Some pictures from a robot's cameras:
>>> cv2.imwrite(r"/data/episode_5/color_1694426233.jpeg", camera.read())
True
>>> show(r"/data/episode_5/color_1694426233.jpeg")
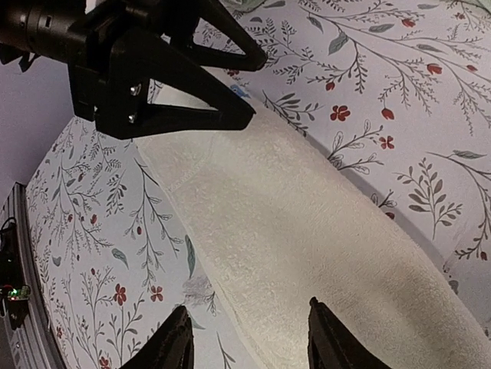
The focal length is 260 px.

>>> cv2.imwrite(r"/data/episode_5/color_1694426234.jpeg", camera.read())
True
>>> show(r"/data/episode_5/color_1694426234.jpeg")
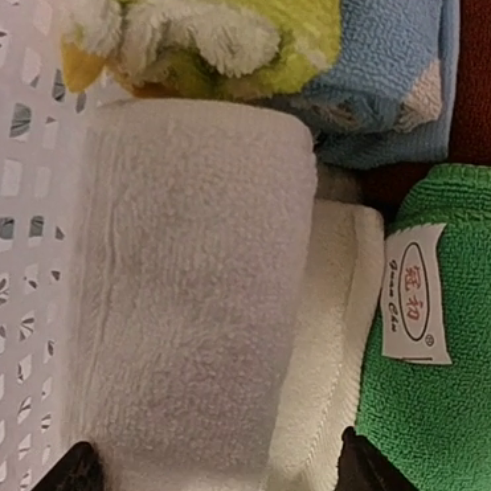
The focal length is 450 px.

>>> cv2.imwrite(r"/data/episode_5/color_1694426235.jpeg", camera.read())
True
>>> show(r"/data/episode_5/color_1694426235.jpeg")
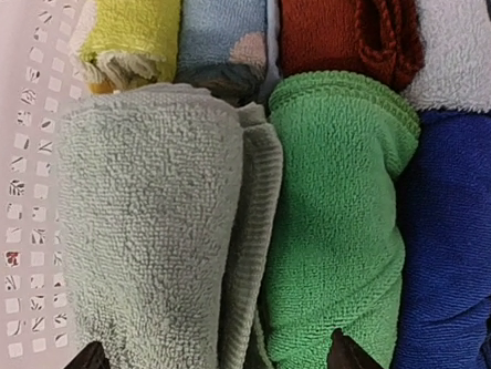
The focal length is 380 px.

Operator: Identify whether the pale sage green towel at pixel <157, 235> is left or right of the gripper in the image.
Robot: To center on the pale sage green towel at pixel <157, 235>, the arm must translate left.
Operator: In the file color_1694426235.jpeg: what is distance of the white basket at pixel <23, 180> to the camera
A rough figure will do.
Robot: The white basket at pixel <23, 180> is at a depth of 15 cm.
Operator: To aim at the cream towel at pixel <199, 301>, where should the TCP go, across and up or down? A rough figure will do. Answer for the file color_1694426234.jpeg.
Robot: Aligning the claw with the cream towel at pixel <199, 301> in the gripper frame takes 0 cm left and 4 cm up.
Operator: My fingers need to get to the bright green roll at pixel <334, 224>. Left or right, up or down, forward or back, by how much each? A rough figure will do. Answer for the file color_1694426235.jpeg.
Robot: To land the fingertips on the bright green roll at pixel <334, 224>, translate the gripper 4 cm right, 2 cm up and 4 cm forward.
